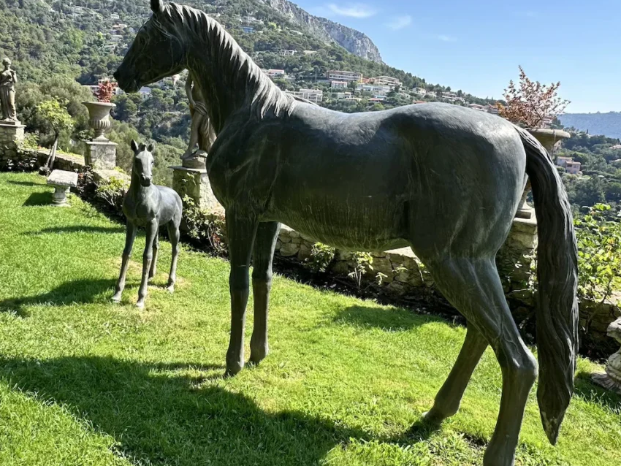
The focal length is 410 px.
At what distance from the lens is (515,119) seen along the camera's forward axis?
21.1 ft

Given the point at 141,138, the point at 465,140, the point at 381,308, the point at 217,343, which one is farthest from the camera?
the point at 141,138

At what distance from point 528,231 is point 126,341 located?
4.97 meters

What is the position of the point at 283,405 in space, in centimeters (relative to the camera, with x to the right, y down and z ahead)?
(-20, 121, 289)

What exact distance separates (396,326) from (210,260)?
327cm

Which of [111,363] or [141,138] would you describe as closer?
[111,363]

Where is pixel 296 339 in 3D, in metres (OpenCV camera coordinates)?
(-0.14, 1.04, 4.04)

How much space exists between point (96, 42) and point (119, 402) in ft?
257

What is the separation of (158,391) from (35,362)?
1.03 m

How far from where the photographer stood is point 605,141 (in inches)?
1065

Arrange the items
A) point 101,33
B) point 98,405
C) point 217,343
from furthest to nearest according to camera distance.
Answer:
point 101,33 > point 217,343 > point 98,405

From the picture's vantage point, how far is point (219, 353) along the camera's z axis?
3.59 m

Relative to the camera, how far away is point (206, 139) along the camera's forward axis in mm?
8337

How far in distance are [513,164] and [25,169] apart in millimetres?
14451

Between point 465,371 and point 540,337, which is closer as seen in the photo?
point 540,337

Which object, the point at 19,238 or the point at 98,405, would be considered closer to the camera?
the point at 98,405

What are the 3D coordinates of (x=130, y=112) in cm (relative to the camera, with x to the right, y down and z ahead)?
(-1889, -1260, 4195)

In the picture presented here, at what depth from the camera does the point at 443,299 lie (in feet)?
18.5

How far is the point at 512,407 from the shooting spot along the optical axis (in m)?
2.18

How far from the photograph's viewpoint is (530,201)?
7834mm

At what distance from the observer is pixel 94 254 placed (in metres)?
5.95

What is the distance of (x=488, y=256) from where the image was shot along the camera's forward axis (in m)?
2.17

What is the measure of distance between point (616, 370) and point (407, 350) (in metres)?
1.84
